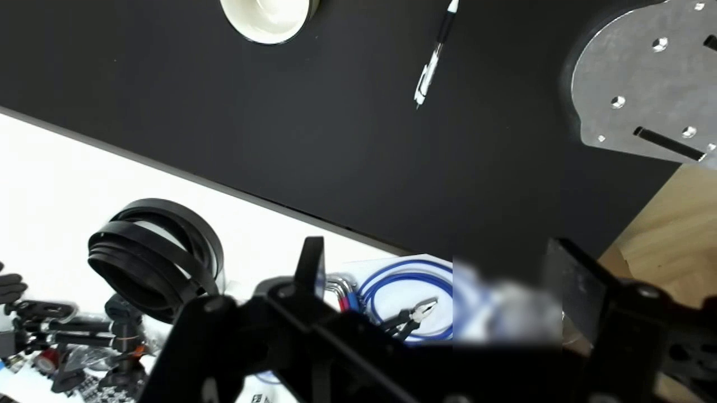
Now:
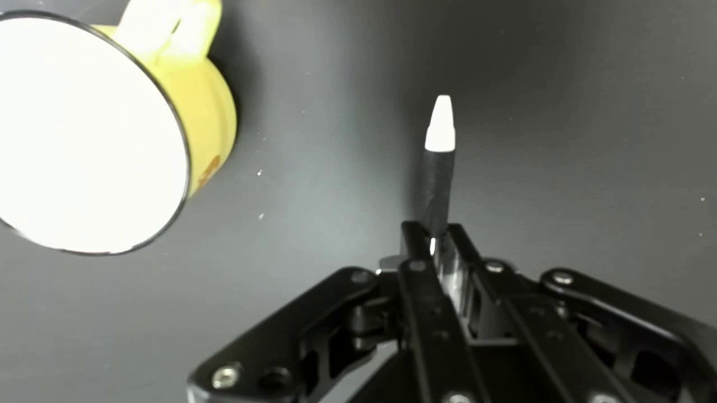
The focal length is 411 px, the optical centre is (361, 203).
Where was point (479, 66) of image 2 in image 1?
[433, 25]
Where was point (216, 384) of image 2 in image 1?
on the gripper
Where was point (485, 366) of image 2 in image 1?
on the gripper
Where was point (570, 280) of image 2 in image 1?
on the gripper
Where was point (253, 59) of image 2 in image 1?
out of view
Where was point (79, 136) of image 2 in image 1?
out of view
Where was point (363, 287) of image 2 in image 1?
on the gripper
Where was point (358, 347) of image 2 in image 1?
on the gripper
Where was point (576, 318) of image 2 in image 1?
on the gripper
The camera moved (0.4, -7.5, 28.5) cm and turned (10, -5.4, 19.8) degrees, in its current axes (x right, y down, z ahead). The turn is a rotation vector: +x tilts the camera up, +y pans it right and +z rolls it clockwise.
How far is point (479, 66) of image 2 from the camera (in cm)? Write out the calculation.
Same point in image 1: (433, 25)
Lens distortion: small
With the camera's turn undone = (433, 25) rotated by (-10, 5.4, -19.8) degrees = (417, 83)
Disparity in x = 417 - 479 = -62 px
Pixels from centre = 417 - 361 = 56 px
Depth = (focal length * move right - pixels from centre * move ahead) / disparity = (411 * 0.4 - 56 * 28.5) / (-62) = (164.4 - 1596) / (-62) = -1431.6 / (-62) = 23.1 cm
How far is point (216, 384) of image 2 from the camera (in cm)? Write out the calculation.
Same point in image 1: it moves with the camera, so can't triangulate
Depth ≈ 8.1 cm
